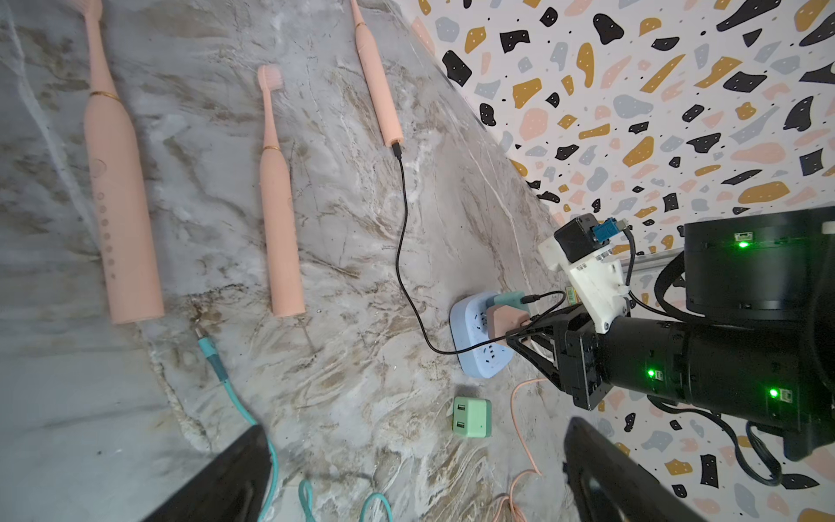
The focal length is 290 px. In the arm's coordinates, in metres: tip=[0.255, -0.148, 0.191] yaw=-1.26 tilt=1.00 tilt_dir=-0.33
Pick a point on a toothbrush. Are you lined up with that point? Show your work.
Toothbrush: pixel (128, 258)
Going straight down, the gripper lands at: (251, 392)
Error right in the picture ~ -0.083 m
Error up in the picture ~ 0.077 m
Picture right, in the arm's axes = (cos(yaw), sin(yaw)) = (cos(-1.26), sin(-1.26)) = (0.306, -0.952)
Picture up, in the arm's axes = (-sin(yaw), cos(yaw)) = (0.952, 0.306)
Move = error right * picture right + error up * picture up = -0.083 * (0.306, -0.952) + 0.077 * (0.952, 0.306) = (0.048, 0.103) m
New position = tip + move = (0.255, -0.148) + (0.048, 0.103) = (0.303, -0.045) m
Distance to move = sqrt(0.048**2 + 0.103**2) = 0.114 m
Lined up (within 0.02 m)? 0.114 >= 0.02, so no
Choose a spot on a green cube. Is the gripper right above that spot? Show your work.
Green cube: pixel (471, 410)
Going straight down, the gripper lands at: (251, 392)
Error right in the picture ~ 0.233 m
Error up in the picture ~ -0.032 m
Picture right, in the arm's axes = (cos(yaw), sin(yaw)) = (cos(-1.26), sin(-1.26)) = (0.306, -0.952)
Picture up, in the arm's axes = (-sin(yaw), cos(yaw)) = (0.952, 0.306)
Move = error right * picture right + error up * picture up = 0.233 * (0.306, -0.952) + (-0.032) * (0.952, 0.306) = (0.041, -0.232) m
New position = tip + move = (0.255, -0.148) + (0.041, -0.232) = (0.296, -0.380) m
Distance to move = sqrt(0.041**2 + (-0.232)**2) = 0.236 m
Lined up (within 0.02 m)? 0.236 >= 0.02, so no
